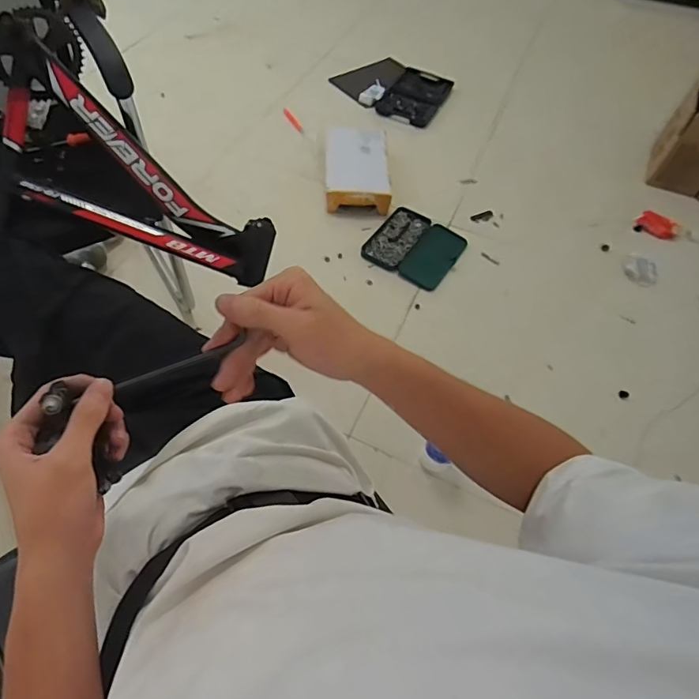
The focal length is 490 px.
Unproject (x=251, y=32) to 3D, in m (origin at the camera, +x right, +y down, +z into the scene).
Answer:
(-0.469, -1.491, 2.196)

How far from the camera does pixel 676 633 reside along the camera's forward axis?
0.219m

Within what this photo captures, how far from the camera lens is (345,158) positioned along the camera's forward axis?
5.081ft

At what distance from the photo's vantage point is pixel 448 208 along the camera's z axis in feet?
5.242

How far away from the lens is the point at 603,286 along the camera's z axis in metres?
1.510

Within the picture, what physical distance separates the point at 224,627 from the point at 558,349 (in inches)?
47.37

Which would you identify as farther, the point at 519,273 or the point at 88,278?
the point at 519,273

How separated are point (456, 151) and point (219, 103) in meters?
0.929

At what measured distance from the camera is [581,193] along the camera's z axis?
1.634 m

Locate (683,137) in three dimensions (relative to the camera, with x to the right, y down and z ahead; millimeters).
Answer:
(964, -632, 1579)

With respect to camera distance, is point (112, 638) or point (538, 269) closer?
point (112, 638)

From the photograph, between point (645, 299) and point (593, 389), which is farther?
point (645, 299)

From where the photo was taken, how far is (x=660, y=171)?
1.709 meters

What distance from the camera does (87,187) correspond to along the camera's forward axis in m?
0.870

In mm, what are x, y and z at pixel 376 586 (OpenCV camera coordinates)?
(12, 133, 287)

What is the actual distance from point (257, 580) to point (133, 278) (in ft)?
3.842

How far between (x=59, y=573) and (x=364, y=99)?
193.7 cm

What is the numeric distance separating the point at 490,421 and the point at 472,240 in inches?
47.67

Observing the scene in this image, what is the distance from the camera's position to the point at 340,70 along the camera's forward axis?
1990mm

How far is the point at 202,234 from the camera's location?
84.2 centimetres

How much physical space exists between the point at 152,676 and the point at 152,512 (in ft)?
0.407

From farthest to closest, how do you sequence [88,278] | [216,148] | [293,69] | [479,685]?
[293,69] > [216,148] > [88,278] > [479,685]

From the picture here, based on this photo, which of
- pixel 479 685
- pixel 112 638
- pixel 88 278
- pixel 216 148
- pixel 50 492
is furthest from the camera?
pixel 216 148
